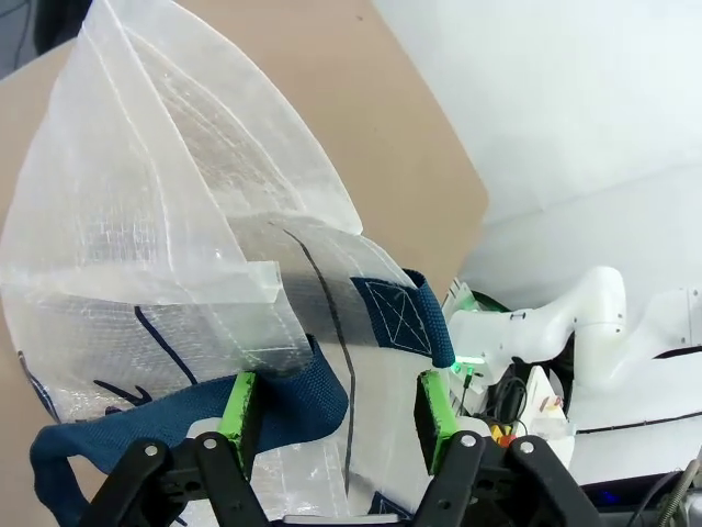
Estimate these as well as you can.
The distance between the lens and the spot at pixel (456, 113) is 93.5 cm.
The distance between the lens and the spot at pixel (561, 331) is 58.1 cm.
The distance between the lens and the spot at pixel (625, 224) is 88.1 cm.
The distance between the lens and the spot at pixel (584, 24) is 61.6 cm.
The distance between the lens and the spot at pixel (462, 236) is 71.7 cm.
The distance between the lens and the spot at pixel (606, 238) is 94.1 cm.
